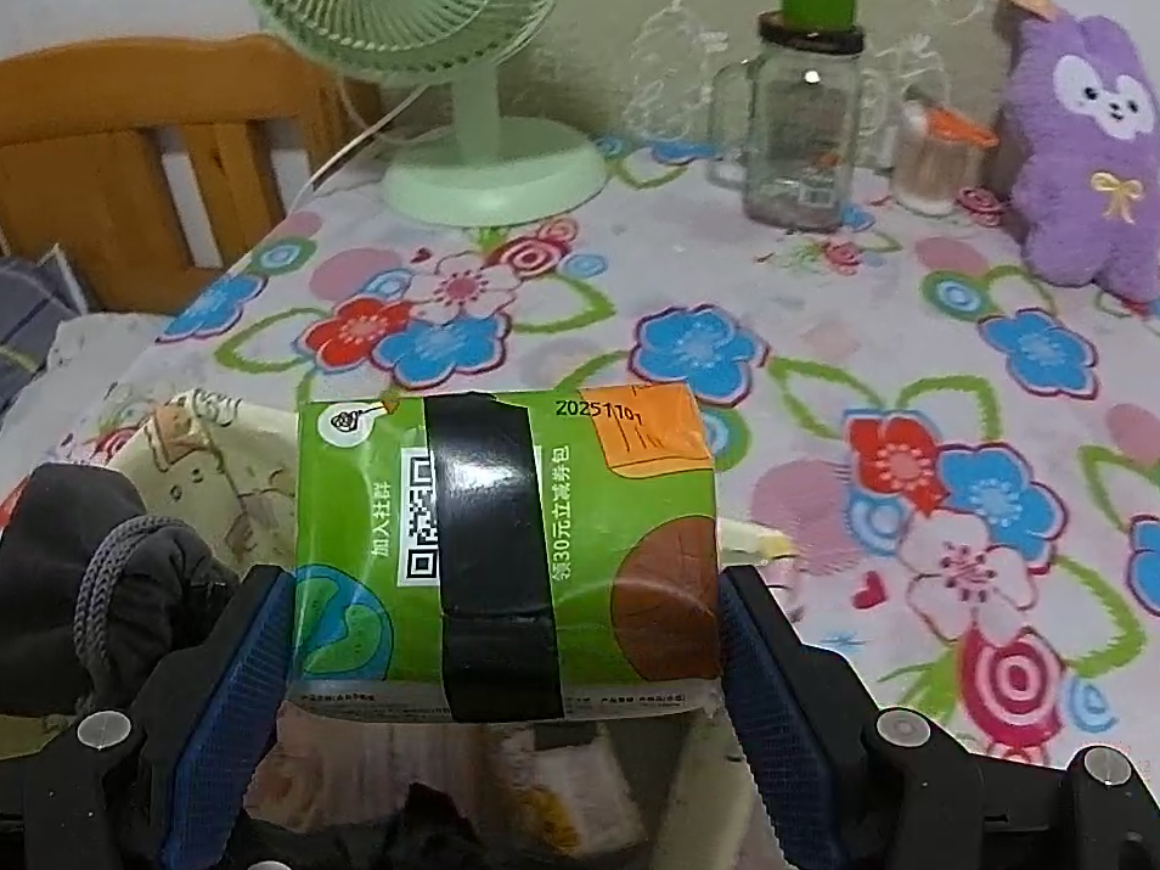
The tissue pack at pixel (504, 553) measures 0.067 metres across.
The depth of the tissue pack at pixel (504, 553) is 0.116 metres.
